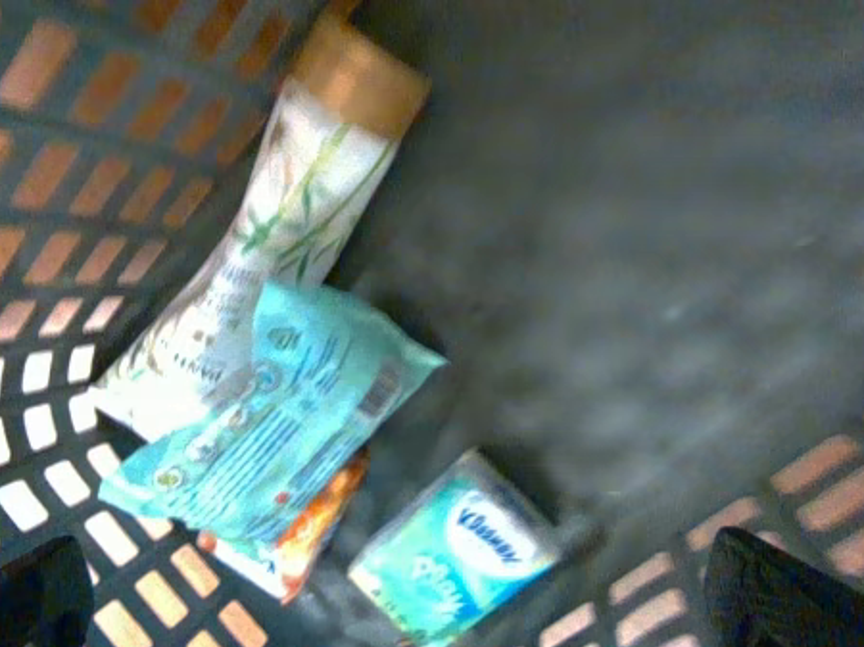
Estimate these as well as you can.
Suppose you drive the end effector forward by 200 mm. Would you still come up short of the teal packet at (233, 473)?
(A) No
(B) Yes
(A) No
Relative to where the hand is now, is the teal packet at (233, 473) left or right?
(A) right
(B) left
(B) left
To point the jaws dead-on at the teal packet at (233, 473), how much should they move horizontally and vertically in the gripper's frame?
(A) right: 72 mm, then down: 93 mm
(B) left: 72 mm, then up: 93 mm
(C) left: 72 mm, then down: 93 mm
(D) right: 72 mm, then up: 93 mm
(C) left: 72 mm, then down: 93 mm
